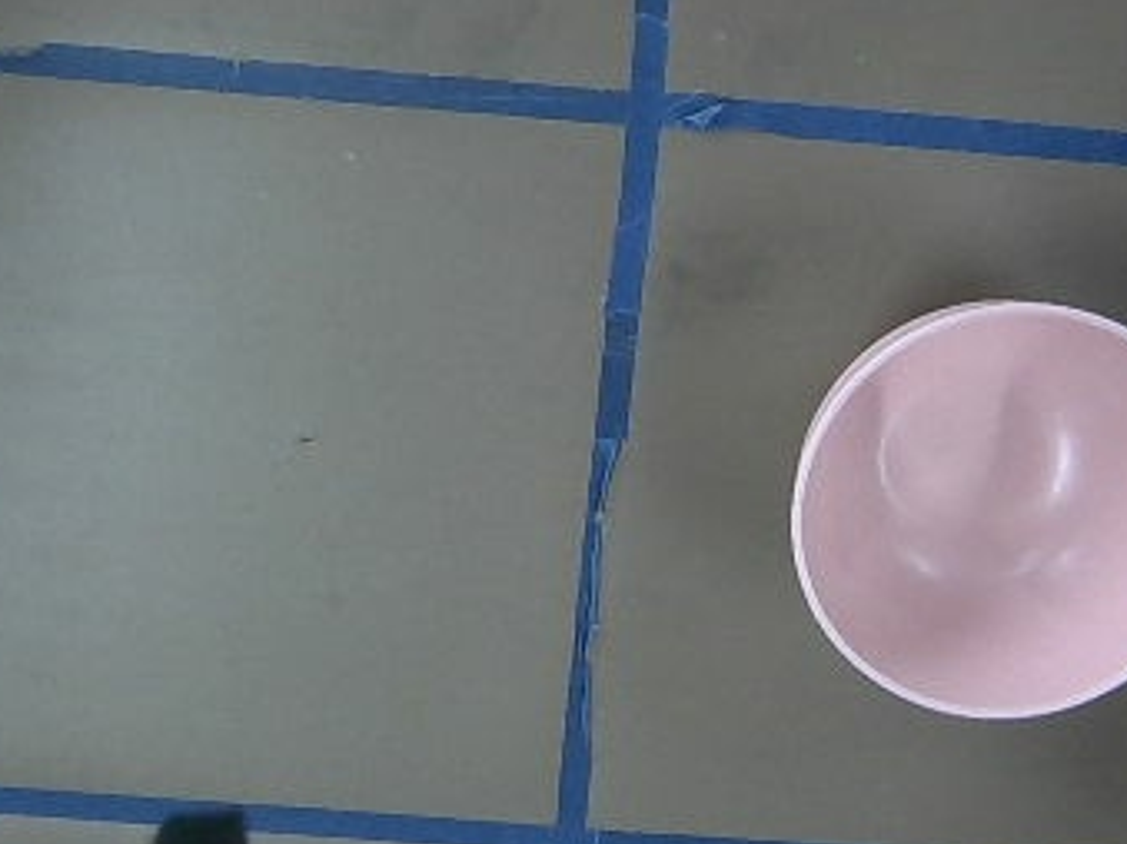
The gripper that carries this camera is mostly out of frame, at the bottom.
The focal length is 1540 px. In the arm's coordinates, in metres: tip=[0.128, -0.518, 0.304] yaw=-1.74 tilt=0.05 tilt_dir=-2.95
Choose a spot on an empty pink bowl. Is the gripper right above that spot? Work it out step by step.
Empty pink bowl: pixel (1012, 510)
Spot straight below the gripper: (623, 322)
Offset right in the image ≈ 0.117 m
Offset up in the image ≈ -0.061 m
Image right, in the arm's axes = (cos(yaw), sin(yaw)) = (cos(-1.74), sin(-1.74)) = (-0.168, -0.986)
Image up, in the arm's axes = (-sin(yaw), cos(yaw)) = (0.986, -0.168)
Move = offset right · image right + offset up · image up = 0.117 · (-0.168, -0.986) + (-0.061) · (0.986, -0.168) = (-0.080, -0.105) m
New position = tip + move = (0.128, -0.518) + (-0.080, -0.105) = (0.048, -0.623) m
Length of the move = √((-0.080)² + (-0.105)²) = 0.132 m
Lined up (within 0.02 m)? 0.132 ≥ 0.02, so no
